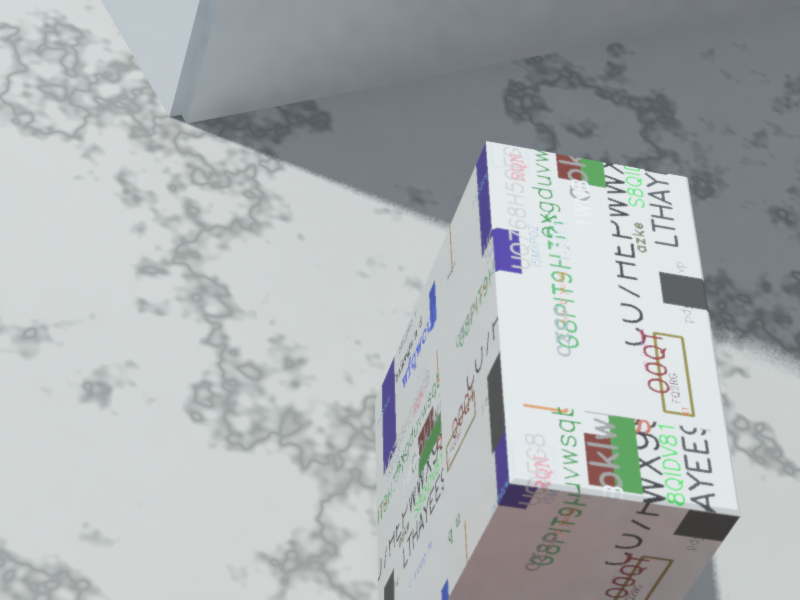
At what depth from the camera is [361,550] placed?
48.8cm

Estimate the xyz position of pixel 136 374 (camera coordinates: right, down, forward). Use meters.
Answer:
(-0.065, 0.018, 0.503)

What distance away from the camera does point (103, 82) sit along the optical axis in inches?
22.26

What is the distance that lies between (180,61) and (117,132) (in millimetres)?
26

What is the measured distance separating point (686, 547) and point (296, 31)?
0.695 ft

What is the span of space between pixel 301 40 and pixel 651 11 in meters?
0.13

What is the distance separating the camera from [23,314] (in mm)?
506

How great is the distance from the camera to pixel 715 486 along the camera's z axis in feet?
1.31

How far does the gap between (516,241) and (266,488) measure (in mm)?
103

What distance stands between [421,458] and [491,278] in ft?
0.18

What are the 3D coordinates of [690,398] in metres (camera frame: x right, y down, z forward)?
(0.059, 0.020, 0.413)

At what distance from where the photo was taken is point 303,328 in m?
0.53

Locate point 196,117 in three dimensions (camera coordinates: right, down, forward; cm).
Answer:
(-5.6, -5.1, 56.4)

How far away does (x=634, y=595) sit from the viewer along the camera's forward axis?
419 millimetres

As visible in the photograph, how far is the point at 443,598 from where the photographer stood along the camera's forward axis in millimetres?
422

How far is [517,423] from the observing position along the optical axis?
396mm

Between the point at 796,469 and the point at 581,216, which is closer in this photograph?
the point at 581,216

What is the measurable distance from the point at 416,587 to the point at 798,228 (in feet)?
0.70

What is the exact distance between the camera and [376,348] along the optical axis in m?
0.53

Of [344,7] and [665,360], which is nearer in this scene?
[665,360]

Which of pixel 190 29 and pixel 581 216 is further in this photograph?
pixel 190 29
